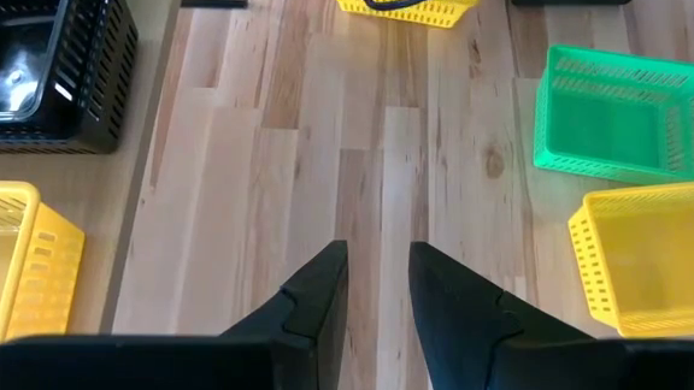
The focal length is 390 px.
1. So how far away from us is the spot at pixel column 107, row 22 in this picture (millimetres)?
210 mm
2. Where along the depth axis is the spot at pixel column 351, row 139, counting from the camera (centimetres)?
39.8 cm
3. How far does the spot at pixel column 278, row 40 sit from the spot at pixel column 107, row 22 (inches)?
9.5 in
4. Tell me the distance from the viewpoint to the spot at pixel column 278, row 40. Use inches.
17.0 in
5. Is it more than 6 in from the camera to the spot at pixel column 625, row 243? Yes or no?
Yes
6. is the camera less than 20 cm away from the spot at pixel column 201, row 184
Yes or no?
No
